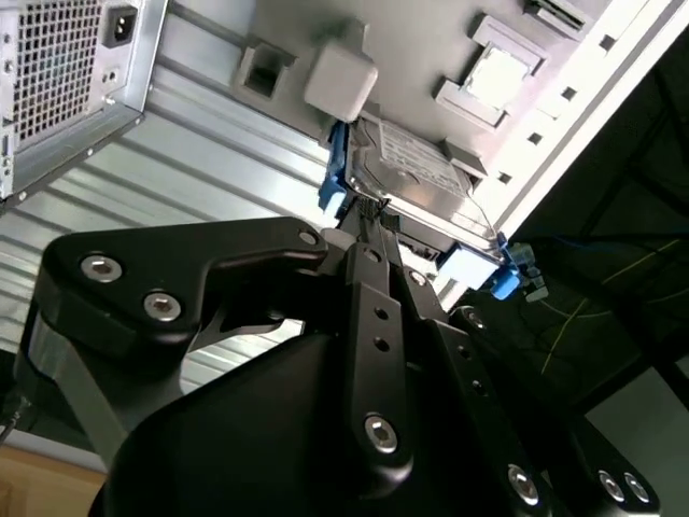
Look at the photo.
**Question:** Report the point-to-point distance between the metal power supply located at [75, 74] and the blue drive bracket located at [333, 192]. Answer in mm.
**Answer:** 178 mm

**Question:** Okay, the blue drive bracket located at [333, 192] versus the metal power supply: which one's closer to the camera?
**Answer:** the blue drive bracket

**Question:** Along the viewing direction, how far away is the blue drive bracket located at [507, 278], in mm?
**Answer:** 226 mm

